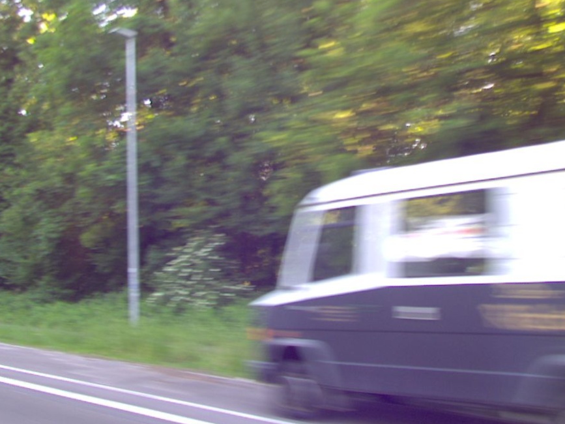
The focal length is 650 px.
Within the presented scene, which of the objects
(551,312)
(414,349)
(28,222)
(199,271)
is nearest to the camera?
(551,312)

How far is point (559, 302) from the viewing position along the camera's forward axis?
519 centimetres

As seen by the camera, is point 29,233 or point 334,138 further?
point 29,233

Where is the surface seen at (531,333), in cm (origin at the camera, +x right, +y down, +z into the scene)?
(206, 98, 531)

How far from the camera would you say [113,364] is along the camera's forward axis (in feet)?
38.8

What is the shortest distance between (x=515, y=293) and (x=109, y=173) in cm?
1689

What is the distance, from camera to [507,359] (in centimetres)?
545

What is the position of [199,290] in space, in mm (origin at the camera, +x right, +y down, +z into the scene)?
(-2461, 2257, 19072)

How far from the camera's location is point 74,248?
2541 cm

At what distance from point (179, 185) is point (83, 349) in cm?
680

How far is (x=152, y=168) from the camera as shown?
22071mm

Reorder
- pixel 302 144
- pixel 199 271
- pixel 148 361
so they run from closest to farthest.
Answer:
pixel 148 361, pixel 302 144, pixel 199 271

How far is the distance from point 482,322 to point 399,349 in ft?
2.96

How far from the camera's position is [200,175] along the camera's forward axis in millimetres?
21627

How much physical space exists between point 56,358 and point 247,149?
32.5 ft

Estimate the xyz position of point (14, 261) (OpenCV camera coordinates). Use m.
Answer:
(-11.15, 2.03, 27.06)

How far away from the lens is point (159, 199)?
21.6 meters

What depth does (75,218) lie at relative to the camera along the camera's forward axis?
23472 mm

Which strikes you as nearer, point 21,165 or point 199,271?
point 199,271

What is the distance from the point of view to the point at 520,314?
17.8 feet

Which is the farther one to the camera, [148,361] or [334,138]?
[334,138]

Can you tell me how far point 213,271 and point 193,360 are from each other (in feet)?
24.1

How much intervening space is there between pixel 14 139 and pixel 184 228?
14.3 meters
